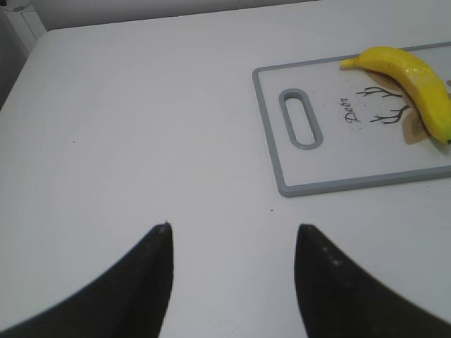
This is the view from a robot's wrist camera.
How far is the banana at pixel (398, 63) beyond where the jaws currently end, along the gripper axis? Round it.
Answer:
15 inches
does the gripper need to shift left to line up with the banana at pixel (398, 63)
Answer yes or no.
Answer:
No
